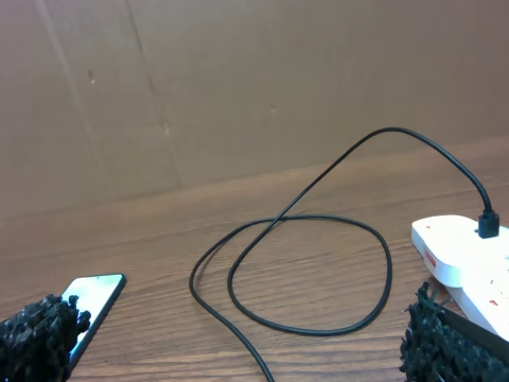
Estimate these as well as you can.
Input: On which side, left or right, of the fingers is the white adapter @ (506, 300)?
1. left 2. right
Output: 2
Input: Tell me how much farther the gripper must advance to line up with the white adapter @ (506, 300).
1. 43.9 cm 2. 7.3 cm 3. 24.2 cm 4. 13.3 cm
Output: 4
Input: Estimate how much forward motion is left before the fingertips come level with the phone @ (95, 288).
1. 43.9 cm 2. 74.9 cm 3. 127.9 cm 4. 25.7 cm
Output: 4
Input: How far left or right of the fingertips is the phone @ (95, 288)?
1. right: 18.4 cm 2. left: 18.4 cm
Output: 2
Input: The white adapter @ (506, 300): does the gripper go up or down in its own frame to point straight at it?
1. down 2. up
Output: 1
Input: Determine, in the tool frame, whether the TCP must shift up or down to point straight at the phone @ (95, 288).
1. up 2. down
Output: 2
